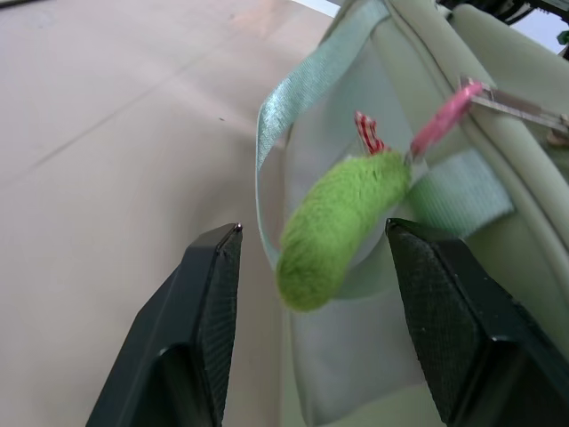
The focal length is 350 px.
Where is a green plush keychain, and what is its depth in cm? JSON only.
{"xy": [343, 228], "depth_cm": 8.2}
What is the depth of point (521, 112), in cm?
8.4
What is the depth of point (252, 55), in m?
0.414
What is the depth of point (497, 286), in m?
0.065
